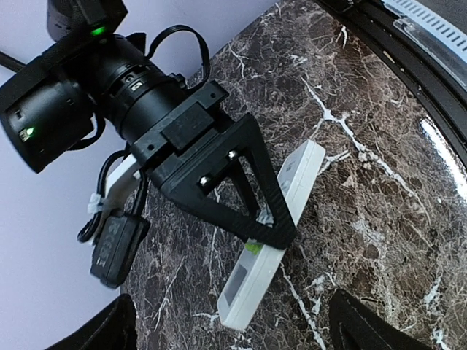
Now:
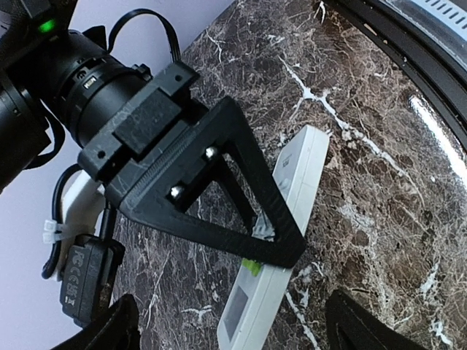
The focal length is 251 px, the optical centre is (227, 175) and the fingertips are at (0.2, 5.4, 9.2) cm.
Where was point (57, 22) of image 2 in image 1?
[107, 27]
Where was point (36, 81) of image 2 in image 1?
[84, 76]
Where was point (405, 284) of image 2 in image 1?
[410, 294]
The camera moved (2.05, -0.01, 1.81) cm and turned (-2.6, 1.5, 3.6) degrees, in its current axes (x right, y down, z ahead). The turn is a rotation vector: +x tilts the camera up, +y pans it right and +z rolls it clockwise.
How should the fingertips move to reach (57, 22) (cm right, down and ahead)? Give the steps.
In image 1: (107, 27)
Lens distortion: too large to triangulate
Depth by eye ~ 10.8 cm
Right of the camera ~ -10.4 cm
Down from the camera ~ -9.4 cm
From the fingertips = (right, down, depth) - fingertips = (-10.4, -9.4, 10.8) - (0.2, 5.4, 9.2) = (-10.6, -14.8, 1.6) cm
Is that point where the fingertips would close? no
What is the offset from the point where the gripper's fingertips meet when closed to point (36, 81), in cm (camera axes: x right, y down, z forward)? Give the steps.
In image 1: (84, 76)
Lens distortion: too large to triangulate
Depth by eye ~ 12.3 cm
Right of the camera ~ -12.6 cm
Down from the camera ~ -6.2 cm
From the fingertips = (right, down, depth) - fingertips = (-12.6, -6.2, 12.3) - (0.2, 5.4, 9.2) = (-12.8, -11.6, 3.1) cm
Is that point where the fingertips would close? no
